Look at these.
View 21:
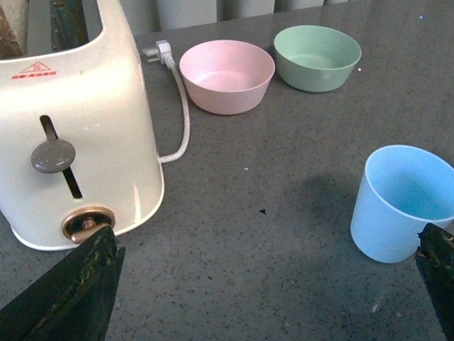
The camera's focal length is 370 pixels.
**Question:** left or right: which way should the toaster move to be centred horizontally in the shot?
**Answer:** Right

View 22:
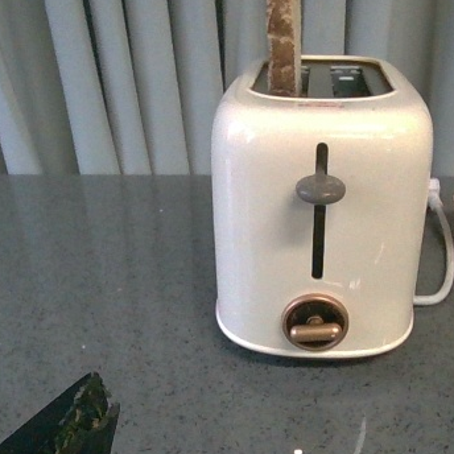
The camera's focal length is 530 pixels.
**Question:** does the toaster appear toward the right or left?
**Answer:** Right

